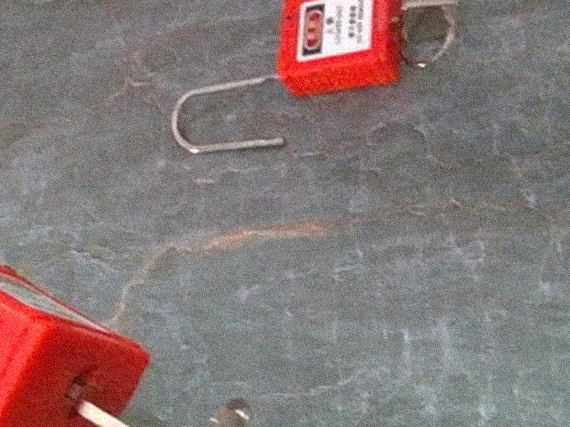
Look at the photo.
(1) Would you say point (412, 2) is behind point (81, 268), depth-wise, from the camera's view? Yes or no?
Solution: no
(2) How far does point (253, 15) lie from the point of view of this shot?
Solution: It's about 31.3 centimetres away.
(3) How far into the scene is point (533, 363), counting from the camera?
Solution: Roughly 22.4 centimetres.
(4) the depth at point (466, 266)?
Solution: Roughly 24.2 centimetres.
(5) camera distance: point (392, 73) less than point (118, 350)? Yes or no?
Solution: no
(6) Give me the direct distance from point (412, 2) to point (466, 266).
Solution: ~9.9 centimetres
